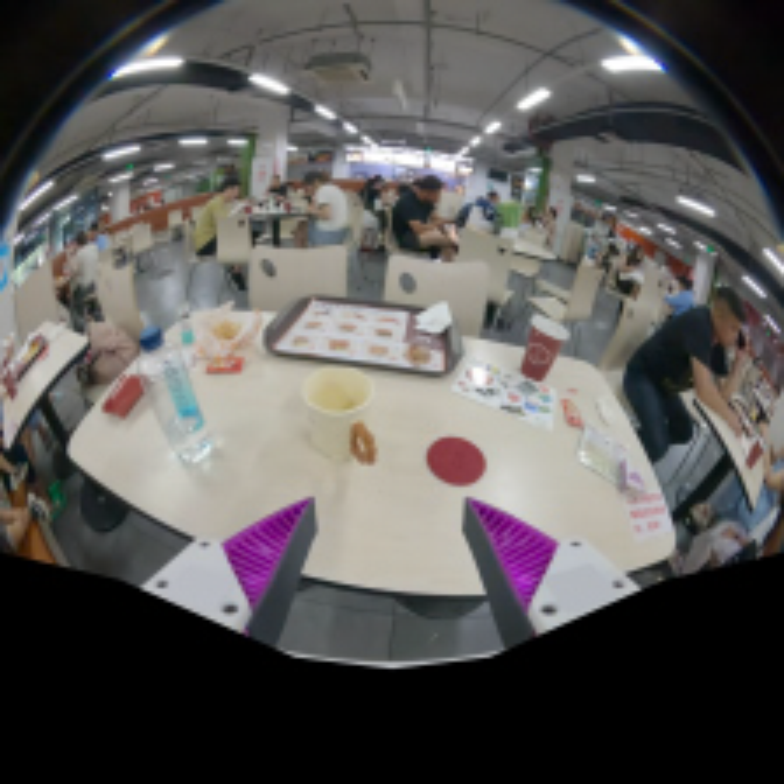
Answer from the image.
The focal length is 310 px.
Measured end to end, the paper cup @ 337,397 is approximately 12.5 centimeters.
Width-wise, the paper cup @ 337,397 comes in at 6.3 centimeters.
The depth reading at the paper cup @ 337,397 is 43.4 centimeters.
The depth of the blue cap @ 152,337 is 26.0 centimeters.
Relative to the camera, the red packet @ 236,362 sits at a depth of 55.6 centimeters.
